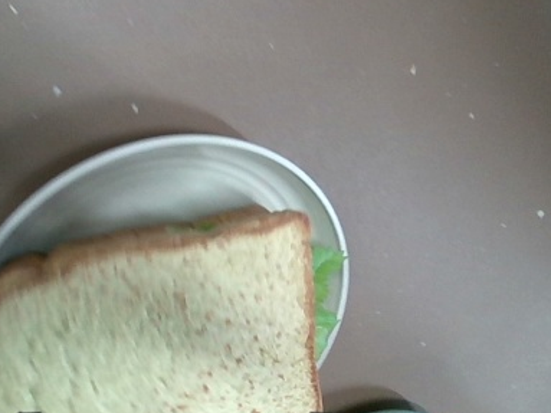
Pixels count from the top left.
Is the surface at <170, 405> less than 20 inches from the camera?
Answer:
Yes.
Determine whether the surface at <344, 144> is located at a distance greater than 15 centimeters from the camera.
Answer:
Yes.
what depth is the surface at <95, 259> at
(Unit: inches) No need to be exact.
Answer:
9 inches.
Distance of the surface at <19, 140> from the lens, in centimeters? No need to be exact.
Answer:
22 centimeters.
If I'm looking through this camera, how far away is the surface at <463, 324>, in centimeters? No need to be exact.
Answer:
44 centimeters.
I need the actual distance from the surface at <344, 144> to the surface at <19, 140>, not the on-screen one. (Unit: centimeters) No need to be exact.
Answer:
17 centimeters.
